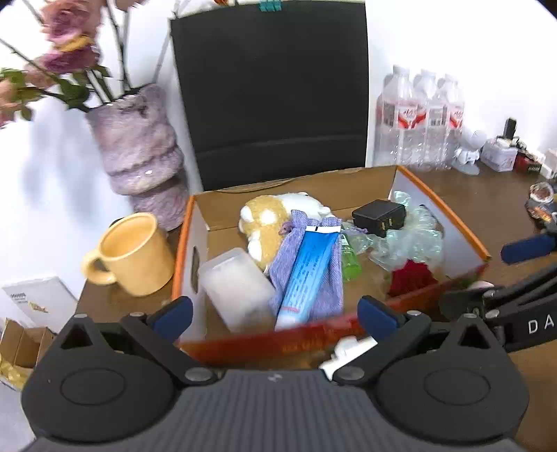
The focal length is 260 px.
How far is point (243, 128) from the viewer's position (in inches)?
12.77

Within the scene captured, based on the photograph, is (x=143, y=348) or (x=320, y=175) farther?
(x=320, y=175)

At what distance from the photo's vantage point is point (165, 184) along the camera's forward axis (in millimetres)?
377

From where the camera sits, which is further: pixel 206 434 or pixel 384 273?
pixel 384 273

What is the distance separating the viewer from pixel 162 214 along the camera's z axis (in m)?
0.394

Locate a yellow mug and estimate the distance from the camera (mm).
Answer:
(132, 254), 274 mm

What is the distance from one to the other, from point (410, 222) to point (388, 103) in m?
0.240

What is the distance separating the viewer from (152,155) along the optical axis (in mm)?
324

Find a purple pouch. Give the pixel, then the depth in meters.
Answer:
[327, 278], 0.279 meters

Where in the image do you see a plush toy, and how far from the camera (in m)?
[265,216], 0.315 m

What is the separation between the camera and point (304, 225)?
317 mm

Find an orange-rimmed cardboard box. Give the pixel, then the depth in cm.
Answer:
(181, 243), 27.7 cm

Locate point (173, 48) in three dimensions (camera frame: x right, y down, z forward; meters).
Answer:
(-0.127, -0.231, 0.242)

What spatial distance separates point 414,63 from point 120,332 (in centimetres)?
57.4

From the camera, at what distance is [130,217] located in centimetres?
33.3

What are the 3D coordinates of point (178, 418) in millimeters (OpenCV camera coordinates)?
(-21, 39, 42)

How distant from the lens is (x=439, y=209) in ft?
0.954

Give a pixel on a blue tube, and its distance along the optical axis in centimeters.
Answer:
[310, 268], 28.0 centimeters

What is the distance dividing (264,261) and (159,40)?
15.14 inches

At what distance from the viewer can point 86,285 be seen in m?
0.338

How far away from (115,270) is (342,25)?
16.46 inches

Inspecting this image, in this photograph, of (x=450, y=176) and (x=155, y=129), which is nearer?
(x=155, y=129)

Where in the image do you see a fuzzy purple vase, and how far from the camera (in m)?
(139,153), 0.310 m
